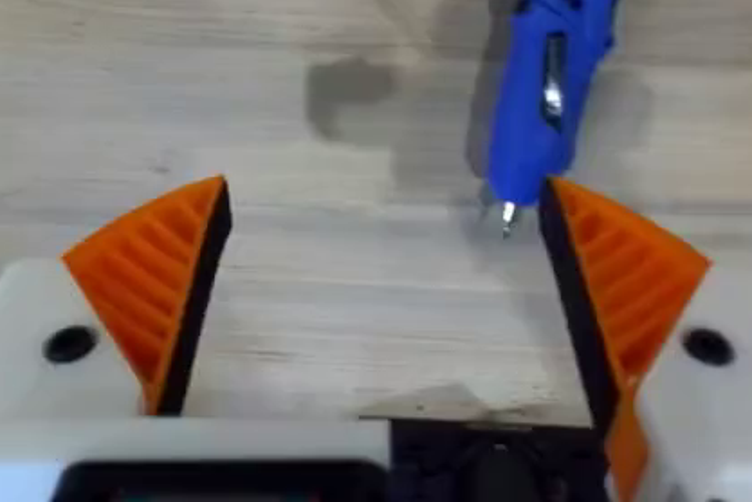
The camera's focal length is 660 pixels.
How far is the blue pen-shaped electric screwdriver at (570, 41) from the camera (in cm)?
34.0
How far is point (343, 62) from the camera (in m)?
0.380
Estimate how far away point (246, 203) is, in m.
0.408
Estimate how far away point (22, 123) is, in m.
0.397
